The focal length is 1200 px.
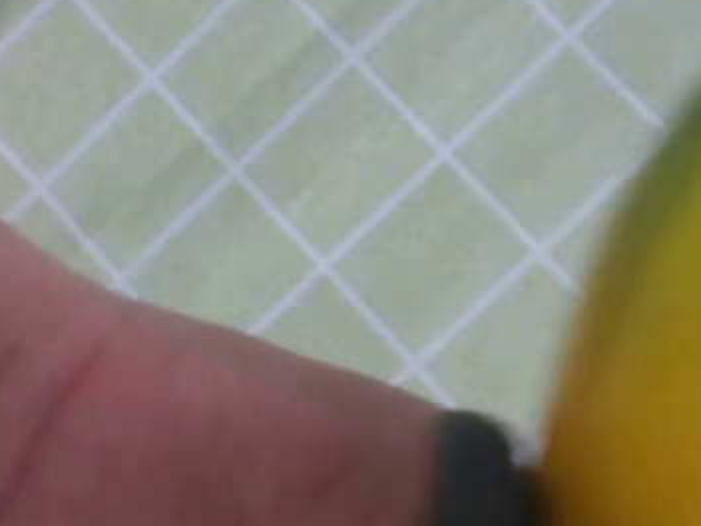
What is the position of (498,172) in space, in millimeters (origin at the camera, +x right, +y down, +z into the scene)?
(41, -25, 338)

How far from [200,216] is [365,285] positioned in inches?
2.14

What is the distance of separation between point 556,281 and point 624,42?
0.068m

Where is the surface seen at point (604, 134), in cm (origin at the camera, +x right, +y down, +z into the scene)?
(7.0, -3.5, 33.4)

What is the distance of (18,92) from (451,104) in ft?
0.428

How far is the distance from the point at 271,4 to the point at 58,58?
67 mm

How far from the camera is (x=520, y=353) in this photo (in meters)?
0.335

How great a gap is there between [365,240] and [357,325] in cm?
2.5

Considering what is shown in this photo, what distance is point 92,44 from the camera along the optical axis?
361 millimetres

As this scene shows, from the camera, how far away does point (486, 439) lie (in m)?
0.108

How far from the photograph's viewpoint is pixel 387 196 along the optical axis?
1.127 ft

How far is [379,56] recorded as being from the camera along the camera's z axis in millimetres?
346

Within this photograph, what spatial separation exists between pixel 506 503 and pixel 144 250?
0.281 metres

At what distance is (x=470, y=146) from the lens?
340 mm

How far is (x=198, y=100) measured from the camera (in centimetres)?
35.5

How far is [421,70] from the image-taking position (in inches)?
13.54

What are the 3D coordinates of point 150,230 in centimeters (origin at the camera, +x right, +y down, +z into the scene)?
(-6.0, -1.0, 36.1)

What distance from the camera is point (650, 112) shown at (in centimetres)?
33.2
